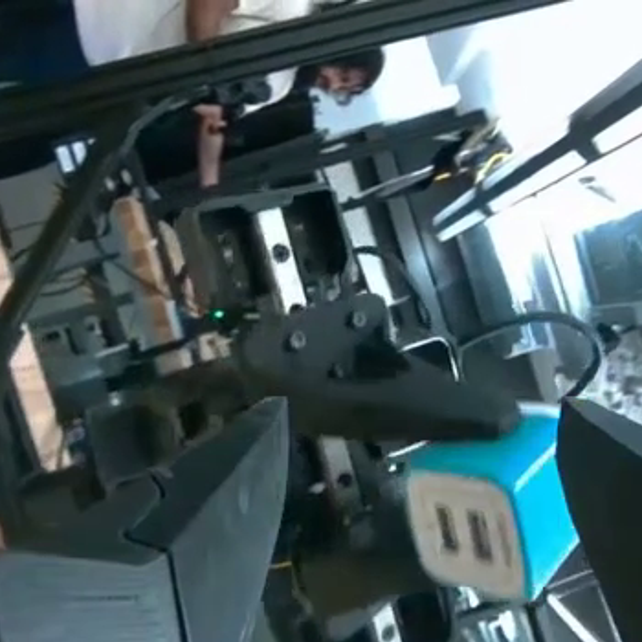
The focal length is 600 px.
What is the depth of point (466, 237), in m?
4.129
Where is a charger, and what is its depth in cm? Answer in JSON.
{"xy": [485, 494], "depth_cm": 12.2}
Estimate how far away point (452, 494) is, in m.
0.127
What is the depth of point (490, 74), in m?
3.220
